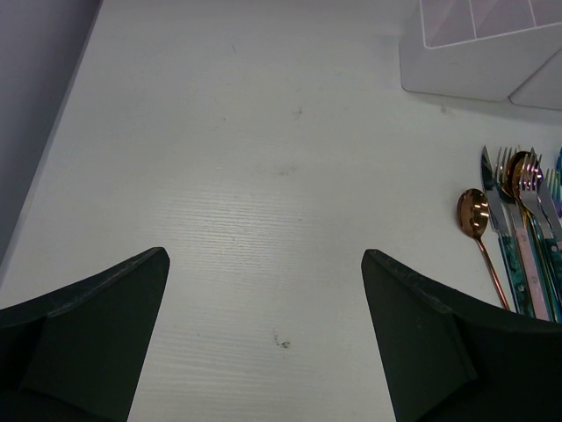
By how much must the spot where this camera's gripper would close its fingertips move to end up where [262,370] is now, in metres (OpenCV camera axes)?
(-0.008, 0.127, 0.171)

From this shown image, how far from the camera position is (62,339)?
7.8 centimetres

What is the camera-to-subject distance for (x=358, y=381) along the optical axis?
0.32 meters

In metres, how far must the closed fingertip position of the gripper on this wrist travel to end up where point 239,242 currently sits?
0.22

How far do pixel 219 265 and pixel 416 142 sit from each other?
278 mm

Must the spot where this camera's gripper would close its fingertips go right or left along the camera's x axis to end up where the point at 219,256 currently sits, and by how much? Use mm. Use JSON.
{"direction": "left", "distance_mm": 54}

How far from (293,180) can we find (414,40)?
0.23 m

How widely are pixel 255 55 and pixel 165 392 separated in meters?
0.41

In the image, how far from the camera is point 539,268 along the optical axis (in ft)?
1.18

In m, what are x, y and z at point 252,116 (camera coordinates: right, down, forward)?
(-0.030, -0.123, 0.421)

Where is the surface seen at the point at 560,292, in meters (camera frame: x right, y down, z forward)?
(0.297, 0.079, 0.354)

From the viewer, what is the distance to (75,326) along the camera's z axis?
3.24 inches

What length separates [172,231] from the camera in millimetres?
363

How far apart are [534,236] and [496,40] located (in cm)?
21.7

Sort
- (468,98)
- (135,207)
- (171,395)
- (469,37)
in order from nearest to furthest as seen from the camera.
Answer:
1. (171,395)
2. (135,207)
3. (469,37)
4. (468,98)

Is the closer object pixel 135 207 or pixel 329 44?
pixel 135 207

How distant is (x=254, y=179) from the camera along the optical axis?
1.280 ft

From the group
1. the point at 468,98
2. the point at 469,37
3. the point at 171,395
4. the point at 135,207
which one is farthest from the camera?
the point at 468,98

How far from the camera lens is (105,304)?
9.7 centimetres

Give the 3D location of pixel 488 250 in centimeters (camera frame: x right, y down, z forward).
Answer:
(23.4, 3.7, 37.5)

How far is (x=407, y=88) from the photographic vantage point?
44.4cm

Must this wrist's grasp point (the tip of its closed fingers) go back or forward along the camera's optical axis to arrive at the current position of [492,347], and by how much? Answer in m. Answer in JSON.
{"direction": "back", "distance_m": 0.089}

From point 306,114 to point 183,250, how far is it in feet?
0.72

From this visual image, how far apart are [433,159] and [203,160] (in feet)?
0.90

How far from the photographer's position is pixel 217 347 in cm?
32.5

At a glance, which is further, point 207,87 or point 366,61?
point 366,61
